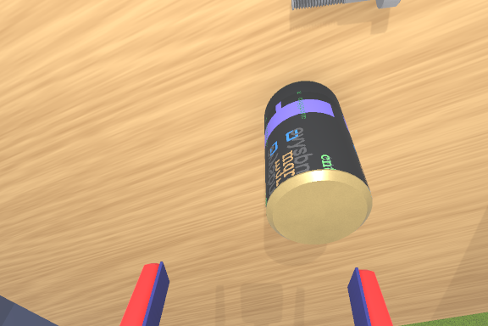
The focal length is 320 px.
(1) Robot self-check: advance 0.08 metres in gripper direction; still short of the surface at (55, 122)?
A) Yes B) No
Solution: A)
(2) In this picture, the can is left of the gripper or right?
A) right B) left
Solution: A)
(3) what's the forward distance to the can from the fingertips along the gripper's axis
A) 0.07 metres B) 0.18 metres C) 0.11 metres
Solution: A)
